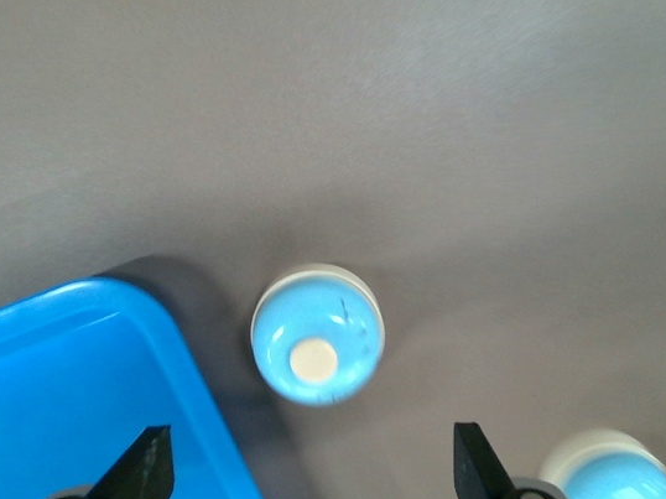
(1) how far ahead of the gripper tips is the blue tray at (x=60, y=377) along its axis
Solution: 77 mm.
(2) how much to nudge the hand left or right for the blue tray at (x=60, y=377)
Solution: Left by 132 mm.
